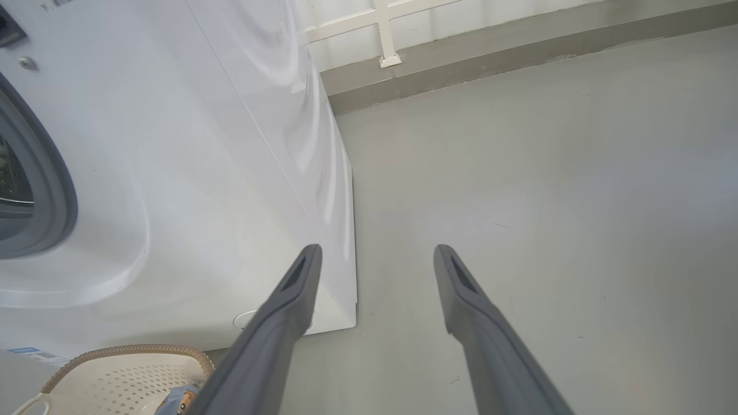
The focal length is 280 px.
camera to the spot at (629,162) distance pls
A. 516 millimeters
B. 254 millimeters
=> A
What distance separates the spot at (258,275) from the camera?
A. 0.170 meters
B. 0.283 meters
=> B
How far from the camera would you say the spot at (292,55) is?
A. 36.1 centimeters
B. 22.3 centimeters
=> A
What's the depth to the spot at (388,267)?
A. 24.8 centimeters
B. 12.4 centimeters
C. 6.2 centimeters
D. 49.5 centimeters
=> D
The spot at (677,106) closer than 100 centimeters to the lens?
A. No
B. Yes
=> B
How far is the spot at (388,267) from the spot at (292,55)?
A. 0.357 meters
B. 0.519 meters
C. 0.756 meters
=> A
